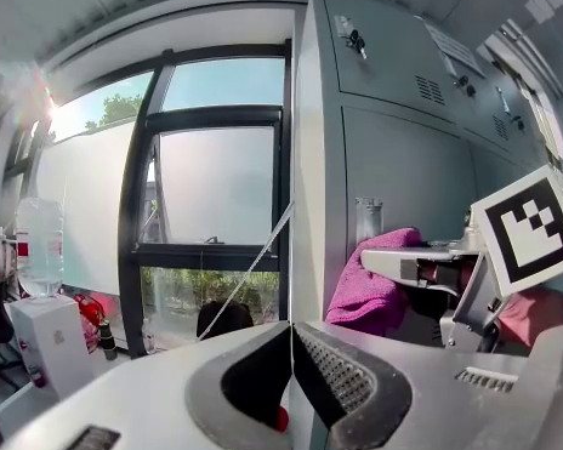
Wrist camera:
I want to know how far the cloth at (374,283) is from the locker doors at (408,166).
about 19.5cm
What is the depth value of pixel (348,262)?
about 21.5cm
camera to pixel (381,302) distance pls
about 14.9cm
nearer the camera? the cloth at (374,283) or the locker doors at (408,166)
the cloth
What depth does the camera see pixel (211,85) at?
about 110.1cm
